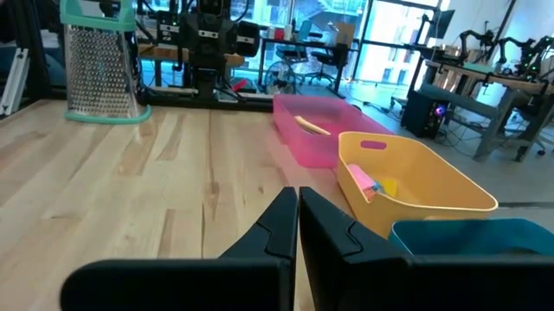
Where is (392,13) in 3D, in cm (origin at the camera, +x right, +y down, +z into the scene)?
(181.7, -218.9, 434.2)

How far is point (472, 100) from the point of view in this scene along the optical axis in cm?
304.4

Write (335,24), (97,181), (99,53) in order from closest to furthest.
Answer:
(97,181) < (99,53) < (335,24)

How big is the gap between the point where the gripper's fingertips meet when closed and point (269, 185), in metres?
0.327

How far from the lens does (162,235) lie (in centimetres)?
31.0

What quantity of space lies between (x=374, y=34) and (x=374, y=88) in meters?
0.866

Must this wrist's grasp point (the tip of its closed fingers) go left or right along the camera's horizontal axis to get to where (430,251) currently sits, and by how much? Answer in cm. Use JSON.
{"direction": "right", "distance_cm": 15.6}

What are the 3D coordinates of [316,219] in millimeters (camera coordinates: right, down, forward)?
(12, 19, 80)

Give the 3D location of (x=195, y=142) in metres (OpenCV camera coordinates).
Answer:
(-0.152, -0.023, 0.538)

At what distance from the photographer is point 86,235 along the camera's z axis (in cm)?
29.5

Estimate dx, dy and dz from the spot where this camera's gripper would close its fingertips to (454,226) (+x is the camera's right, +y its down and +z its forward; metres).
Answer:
(0.178, 0.058, 0.186)

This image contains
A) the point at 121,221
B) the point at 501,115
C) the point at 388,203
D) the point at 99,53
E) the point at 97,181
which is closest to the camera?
the point at 388,203

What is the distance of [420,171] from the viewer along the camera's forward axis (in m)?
0.444

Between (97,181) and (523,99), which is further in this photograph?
(523,99)

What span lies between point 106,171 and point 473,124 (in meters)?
3.641

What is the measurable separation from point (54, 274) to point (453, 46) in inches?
167.58

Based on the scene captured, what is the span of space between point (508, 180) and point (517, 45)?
5.190ft

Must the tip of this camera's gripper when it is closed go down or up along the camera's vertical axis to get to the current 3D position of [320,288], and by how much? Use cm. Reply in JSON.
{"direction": "down", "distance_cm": 1.9}

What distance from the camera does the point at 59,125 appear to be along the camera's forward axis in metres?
0.519

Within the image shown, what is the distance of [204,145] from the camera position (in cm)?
52.7

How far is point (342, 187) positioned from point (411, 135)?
3.306 metres

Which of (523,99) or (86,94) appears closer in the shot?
(86,94)

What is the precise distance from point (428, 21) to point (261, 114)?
153.97 inches

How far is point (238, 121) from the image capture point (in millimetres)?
668

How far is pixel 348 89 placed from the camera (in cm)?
479.0

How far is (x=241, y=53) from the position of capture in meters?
0.554

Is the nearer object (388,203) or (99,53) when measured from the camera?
(388,203)
